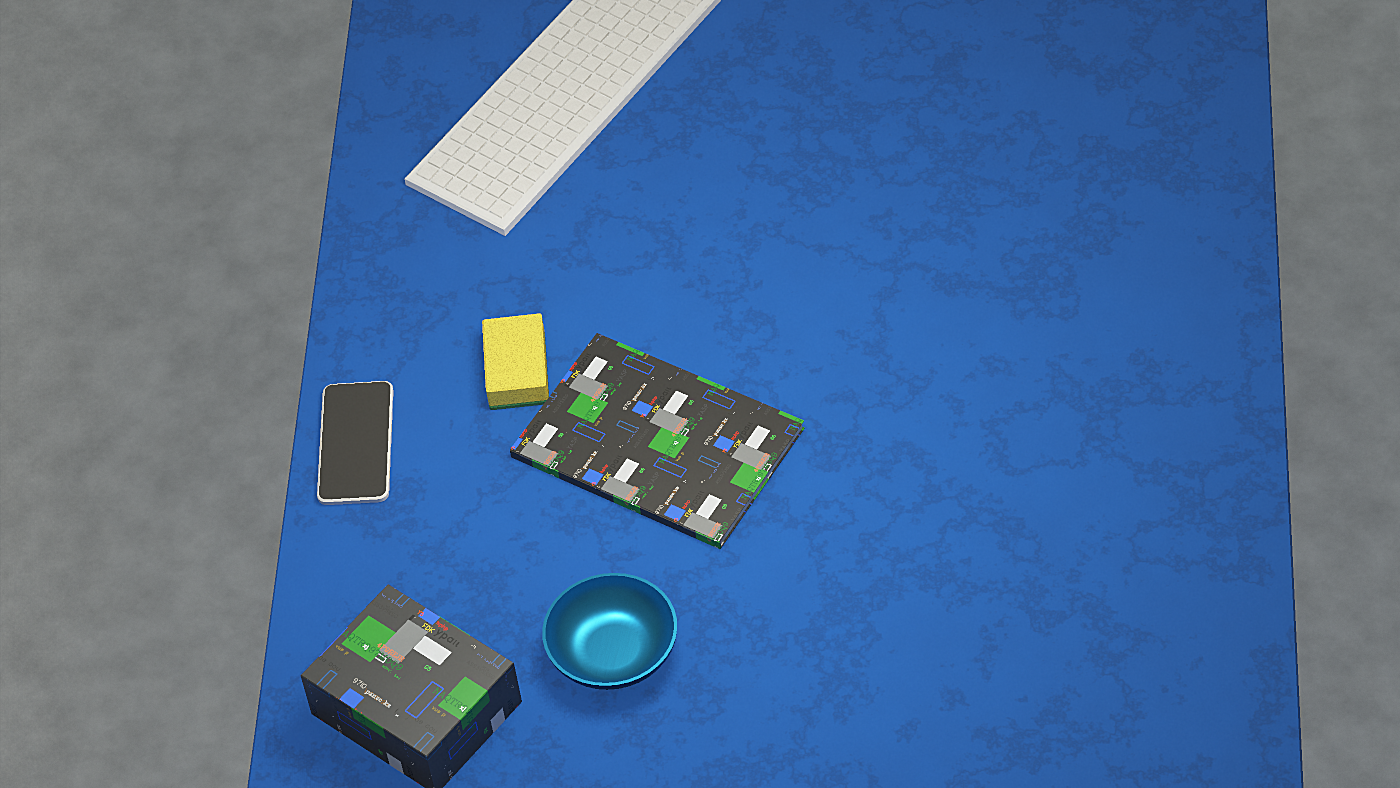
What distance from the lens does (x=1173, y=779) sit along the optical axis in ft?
12.393

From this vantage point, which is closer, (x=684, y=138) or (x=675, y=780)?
(x=675, y=780)

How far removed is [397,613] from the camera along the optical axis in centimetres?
387.6

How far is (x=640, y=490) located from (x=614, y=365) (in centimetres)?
15.7

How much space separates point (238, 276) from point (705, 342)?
143.9 centimetres

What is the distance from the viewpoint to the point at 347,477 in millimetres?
4052

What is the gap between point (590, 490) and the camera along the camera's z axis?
4.025 m

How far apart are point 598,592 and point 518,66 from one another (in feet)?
2.241

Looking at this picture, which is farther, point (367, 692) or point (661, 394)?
point (661, 394)

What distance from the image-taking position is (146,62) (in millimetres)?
5672

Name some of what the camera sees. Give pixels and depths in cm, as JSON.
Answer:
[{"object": "bowl", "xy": [610, 631], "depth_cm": 392.2}, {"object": "book", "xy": [658, 440], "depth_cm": 404.3}]

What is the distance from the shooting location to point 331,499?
13.247 feet

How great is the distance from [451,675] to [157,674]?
1.302 m

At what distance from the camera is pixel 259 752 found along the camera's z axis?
3876 mm

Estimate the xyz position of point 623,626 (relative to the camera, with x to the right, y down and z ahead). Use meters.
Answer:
(-0.072, 0.220, 3.924)

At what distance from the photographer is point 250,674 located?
5044 millimetres

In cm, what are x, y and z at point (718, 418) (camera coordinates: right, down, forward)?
(1.8, 2.4, 405.4)

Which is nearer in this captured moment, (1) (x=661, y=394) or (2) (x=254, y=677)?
(1) (x=661, y=394)
